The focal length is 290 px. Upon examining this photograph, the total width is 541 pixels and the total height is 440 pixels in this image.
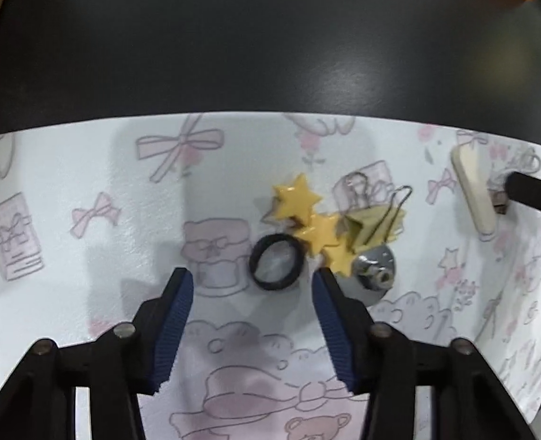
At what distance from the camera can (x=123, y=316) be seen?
125 millimetres

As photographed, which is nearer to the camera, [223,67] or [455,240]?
[223,67]

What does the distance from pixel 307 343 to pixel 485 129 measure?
7.60 inches

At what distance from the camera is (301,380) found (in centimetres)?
14.7

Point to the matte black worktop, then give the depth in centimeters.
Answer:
(246, 27), 12.7 centimeters

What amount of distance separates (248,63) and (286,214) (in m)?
0.077

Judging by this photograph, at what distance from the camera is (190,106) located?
0.125m

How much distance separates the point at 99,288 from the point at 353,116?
6.17 inches

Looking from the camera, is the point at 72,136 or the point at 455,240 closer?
the point at 72,136

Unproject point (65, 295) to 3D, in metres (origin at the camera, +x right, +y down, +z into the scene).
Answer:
(-0.104, 0.041, 0.118)

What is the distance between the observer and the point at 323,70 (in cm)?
13.7

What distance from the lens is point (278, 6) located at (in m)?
0.130

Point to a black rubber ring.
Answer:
[275,261]

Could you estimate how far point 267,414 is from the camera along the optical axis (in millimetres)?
145

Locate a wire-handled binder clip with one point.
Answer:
[371,224]

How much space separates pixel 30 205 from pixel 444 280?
0.246 m

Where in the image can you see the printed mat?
[66,180]

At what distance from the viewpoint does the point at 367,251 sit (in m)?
0.144

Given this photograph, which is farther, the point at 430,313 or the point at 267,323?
the point at 430,313

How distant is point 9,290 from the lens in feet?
0.360

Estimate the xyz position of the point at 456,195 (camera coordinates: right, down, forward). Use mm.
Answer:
(121, -14, 160)
